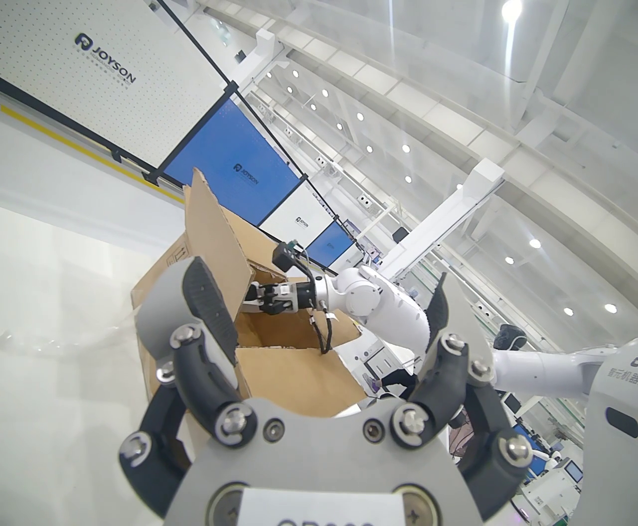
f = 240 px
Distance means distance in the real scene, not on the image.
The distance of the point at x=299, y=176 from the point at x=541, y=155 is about 25.6 ft.
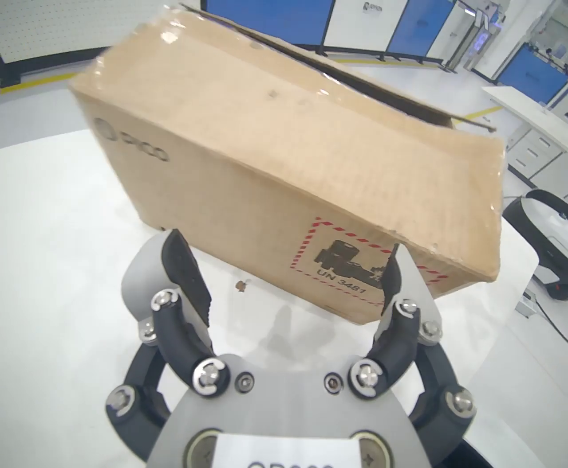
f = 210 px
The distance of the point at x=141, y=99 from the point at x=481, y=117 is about 14.5 ft.
